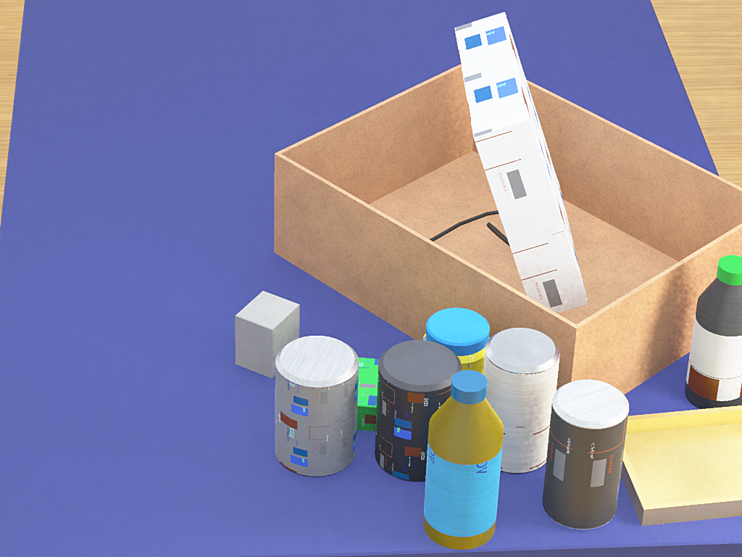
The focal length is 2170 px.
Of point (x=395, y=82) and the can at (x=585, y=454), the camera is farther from point (x=395, y=82).
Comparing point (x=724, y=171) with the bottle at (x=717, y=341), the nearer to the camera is the bottle at (x=717, y=341).
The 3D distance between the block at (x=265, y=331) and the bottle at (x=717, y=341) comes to 0.4 m.
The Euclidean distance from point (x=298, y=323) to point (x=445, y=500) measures 0.3 m.
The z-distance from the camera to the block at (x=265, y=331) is 2.0 m.
